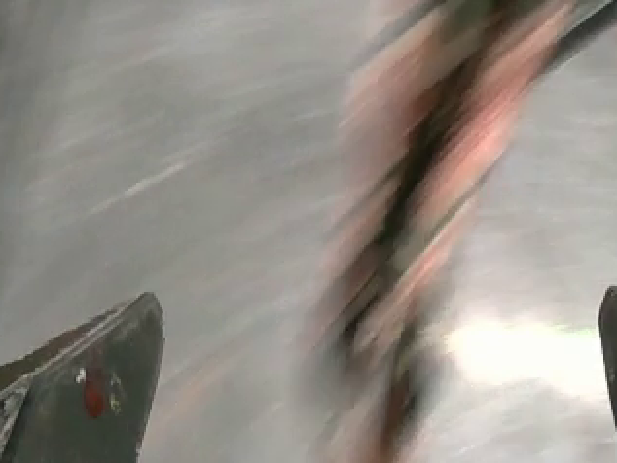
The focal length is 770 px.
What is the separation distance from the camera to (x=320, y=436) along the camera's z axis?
1.529ft

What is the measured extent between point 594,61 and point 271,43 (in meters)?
0.250

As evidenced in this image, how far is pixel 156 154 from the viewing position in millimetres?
516

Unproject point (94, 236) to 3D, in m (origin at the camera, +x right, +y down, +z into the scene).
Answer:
(-0.133, 0.003, 0.494)

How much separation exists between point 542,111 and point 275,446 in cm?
30.5

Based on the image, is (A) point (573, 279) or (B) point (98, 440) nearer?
(B) point (98, 440)

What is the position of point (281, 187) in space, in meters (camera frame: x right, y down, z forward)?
(-0.017, -0.029, 0.516)

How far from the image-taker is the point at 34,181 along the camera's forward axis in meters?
0.502

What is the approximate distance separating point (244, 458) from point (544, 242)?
0.246 metres

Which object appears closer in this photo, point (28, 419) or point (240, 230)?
point (28, 419)

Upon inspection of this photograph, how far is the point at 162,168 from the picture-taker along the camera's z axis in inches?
20.20

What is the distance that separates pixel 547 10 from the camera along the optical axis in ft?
0.708

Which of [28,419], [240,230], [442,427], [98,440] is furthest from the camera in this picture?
[240,230]

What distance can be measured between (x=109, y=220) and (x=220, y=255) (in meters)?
0.073

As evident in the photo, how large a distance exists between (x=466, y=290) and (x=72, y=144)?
275 millimetres

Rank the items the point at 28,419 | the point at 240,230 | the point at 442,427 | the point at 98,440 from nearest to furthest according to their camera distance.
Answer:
the point at 28,419 < the point at 98,440 < the point at 442,427 < the point at 240,230

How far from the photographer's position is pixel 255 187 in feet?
1.688

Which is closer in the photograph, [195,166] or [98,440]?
[98,440]

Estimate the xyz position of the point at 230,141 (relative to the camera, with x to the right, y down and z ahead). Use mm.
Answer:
(-52, -61, 524)

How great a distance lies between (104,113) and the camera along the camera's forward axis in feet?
1.712

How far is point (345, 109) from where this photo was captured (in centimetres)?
54.0

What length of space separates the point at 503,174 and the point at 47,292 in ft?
1.018

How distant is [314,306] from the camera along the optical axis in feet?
1.612
